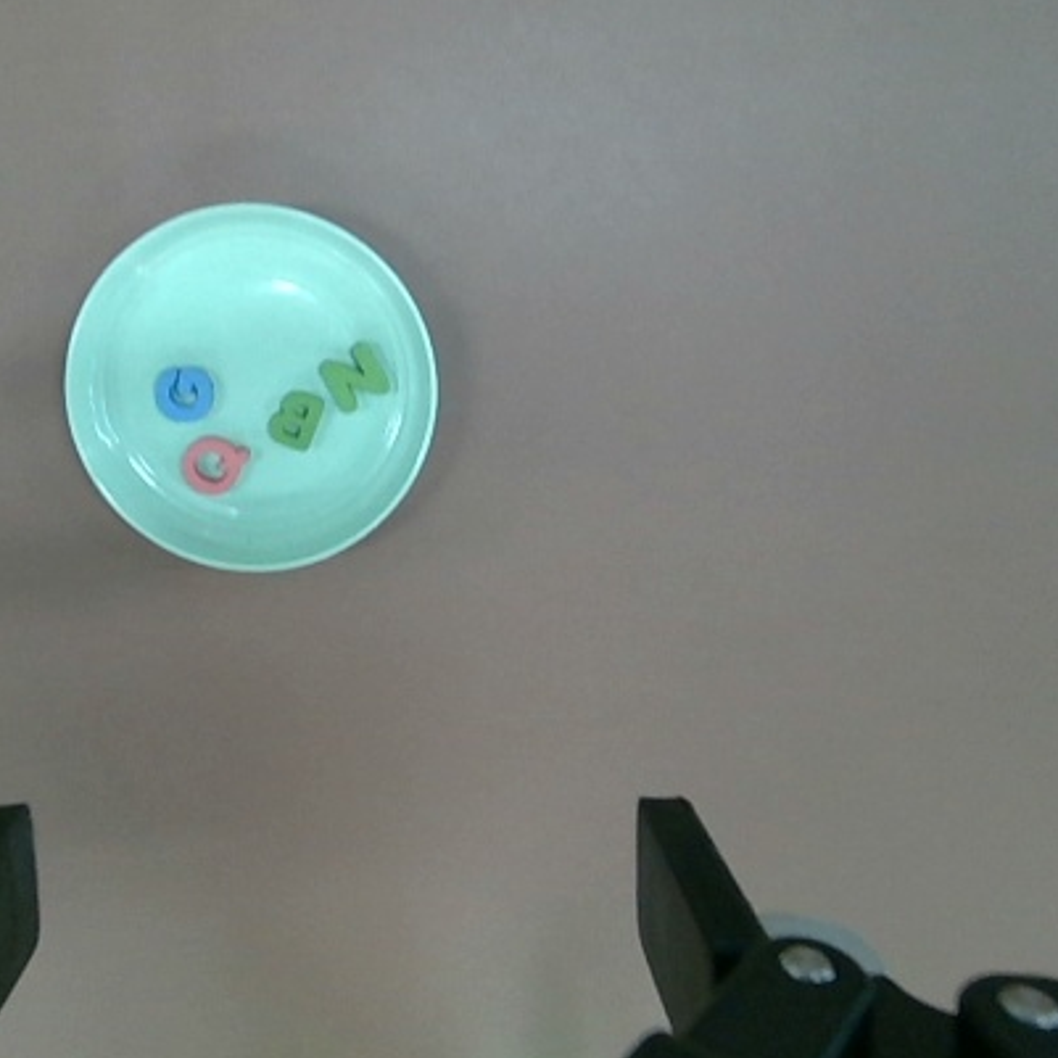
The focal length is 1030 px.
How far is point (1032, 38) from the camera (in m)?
0.546
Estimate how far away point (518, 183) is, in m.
0.554
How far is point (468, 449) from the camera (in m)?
0.583
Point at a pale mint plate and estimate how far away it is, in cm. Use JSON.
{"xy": [249, 370], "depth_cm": 56.7}
